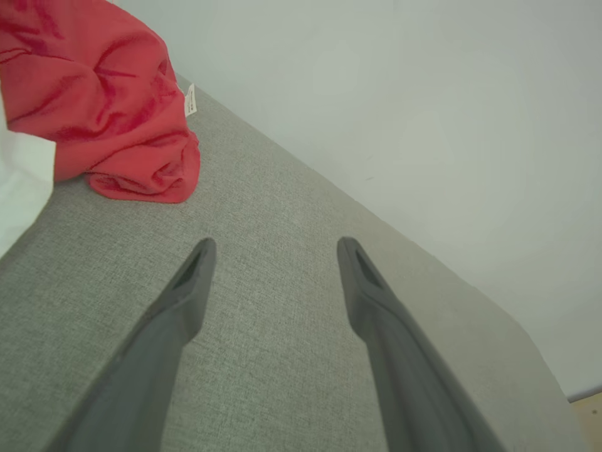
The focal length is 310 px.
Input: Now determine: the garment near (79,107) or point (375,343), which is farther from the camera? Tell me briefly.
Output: Probably the garment near (79,107).
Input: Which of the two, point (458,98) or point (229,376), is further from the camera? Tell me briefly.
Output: Looks like point (458,98).
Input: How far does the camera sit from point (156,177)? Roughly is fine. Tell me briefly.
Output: 0.21 m.
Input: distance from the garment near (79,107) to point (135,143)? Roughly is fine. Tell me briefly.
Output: ~0.04 m
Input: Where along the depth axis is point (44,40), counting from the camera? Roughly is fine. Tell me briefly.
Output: Roughly 0.17 m.
